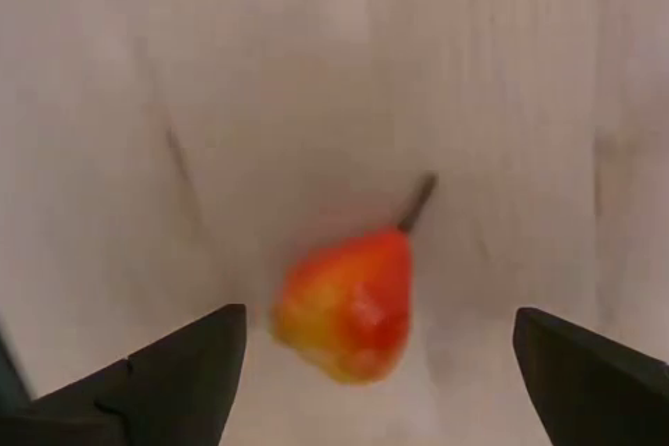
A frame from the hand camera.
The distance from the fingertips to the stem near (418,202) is 2.9 centimetres.
